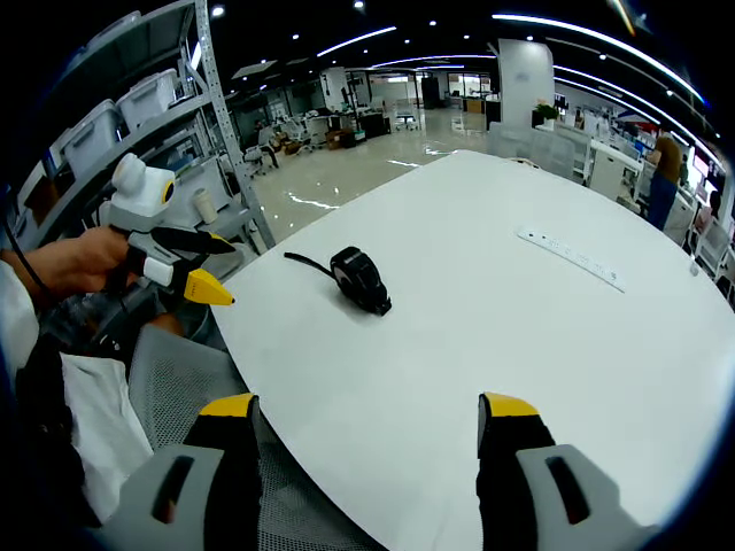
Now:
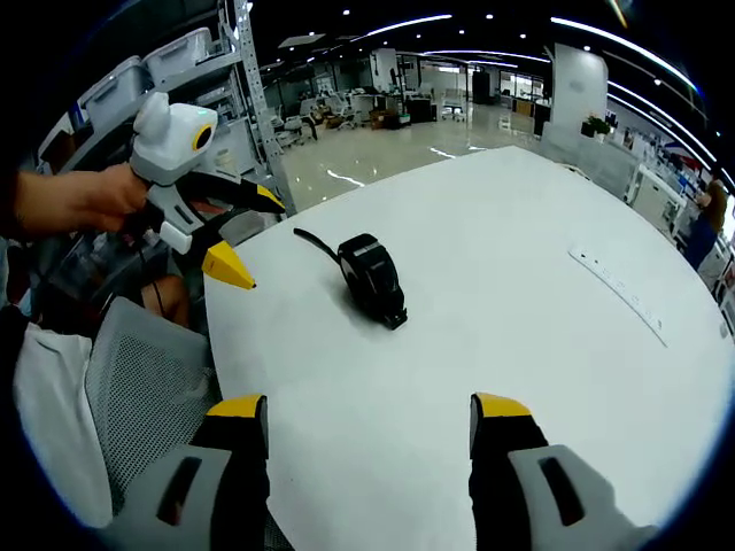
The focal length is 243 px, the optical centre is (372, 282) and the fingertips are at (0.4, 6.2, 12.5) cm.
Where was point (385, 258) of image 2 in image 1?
[368, 262]
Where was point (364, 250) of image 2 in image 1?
[352, 258]
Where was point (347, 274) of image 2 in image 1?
[340, 279]
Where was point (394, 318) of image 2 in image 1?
[381, 306]
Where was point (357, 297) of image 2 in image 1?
[351, 296]
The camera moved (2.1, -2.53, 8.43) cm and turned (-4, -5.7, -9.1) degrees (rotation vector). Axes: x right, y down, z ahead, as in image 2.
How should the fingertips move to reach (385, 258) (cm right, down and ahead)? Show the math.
Match in image 1: (368, 262)
Lens distortion: small
With the camera's turn undone = (368, 262) rotated by (4, 5.7, 9.1) degrees = (397, 246)
Disparity in x = 397 − 385 = 12 px
Pixels from centre = 397 − 372 = 25 px
Depth = (focal length × move right − pixels from centre × move ahead) ÷ disparity = (243 × 2.1 − 25 × 8.43) ÷ 12 = (510.3 − 210.75) ÷ 12 = 299.55 ÷ 12 = 25.0 cm
Right of the camera = (x − centre x) × depth ÷ focal length = (385 − 372) × 25.0 ÷ 243 = 1.3 cm
Down from the camera = (y − centre y) × depth ÷ focal length = (258 − 282) × 25.0 ÷ 243 = -2.5 cm
From the fingertips = (right, down, depth) − fingertips = (1.3, -2.5, 25.0) − (0.4, 6.2, 12.5) = (0.9, -8.7, 12.5) cm
If I closed now, would that point be between the fingertips? no
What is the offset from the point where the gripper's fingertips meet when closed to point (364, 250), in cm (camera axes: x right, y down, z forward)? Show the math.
Match in image 1: (352, 258)
Lens distortion: small
With the camera's turn undone = (352, 258) rotated by (4, 5.7, 9.1) degrees = (381, 240)
Disparity in x = 381 − 364 = 17 px
Pixels from centre = 381 − 372 = 9 px
Depth = (focal length × move right − pixels from centre × move ahead) ÷ disparity = (243 × 2.1 − 9 × 8.43) ÷ 17 = (510.3 − 75.87) ÷ 17 = 434.43 ÷ 17 = 25.6 cm
Right of the camera = (x − centre x) × depth ÷ focal length = (364 − 372) × 25.6 ÷ 243 = -0.8 cm
Down from the camera = (y − centre y) × depth ÷ focal length = (250 − 282) × 25.6 ÷ 243 = -3.4 cm
From the fingertips = (right, down, depth) − fingertips = (-0.8, -3.4, 25.6) − (0.4, 6.2, 12.5) = (-1.2, -9.6, 13.1) cm
If I closed now, would that point be between the fingertips? no
